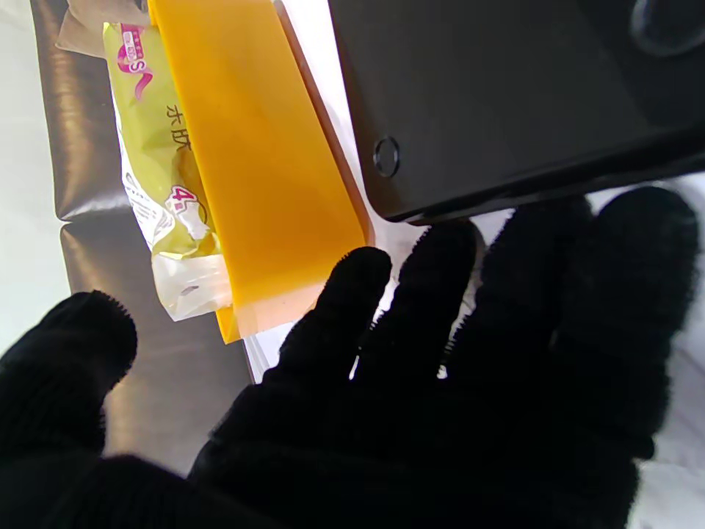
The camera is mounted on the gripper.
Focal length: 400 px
> Who's closer to the camera, the spot at (623, 231) or the spot at (299, 24)?
The spot at (623, 231)
> Let me know the depth of the spot at (562, 205).
3.1 inches
> the depth at the spot at (544, 29)?
2.6 inches
> Could you estimate how far the spot at (536, 175) is from the camera?
2.8 inches
